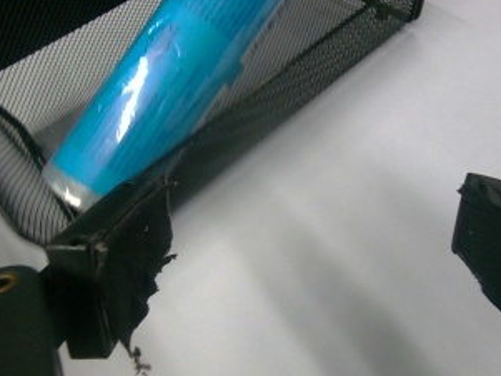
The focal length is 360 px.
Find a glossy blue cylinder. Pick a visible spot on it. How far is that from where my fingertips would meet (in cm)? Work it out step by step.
Where the fingertips would meet: at (304, 197), depth ≈ 11.2 cm
Glossy blue cylinder: at (173, 77), depth ≈ 18.8 cm
Ahead = object depth − fingertip depth = 18.8 − 11.2 = 7.6 cm
Right of the fingertips ≈ -6.2 cm
Down from the fingertips ≈ -5.8 cm
Distance = √(ahead² + right² + down²) = √(7.6² + (-6.2)² + (-5.8)²) = 11.4 cm
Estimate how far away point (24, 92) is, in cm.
32.0
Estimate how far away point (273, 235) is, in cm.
22.6
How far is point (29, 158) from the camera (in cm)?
23.9
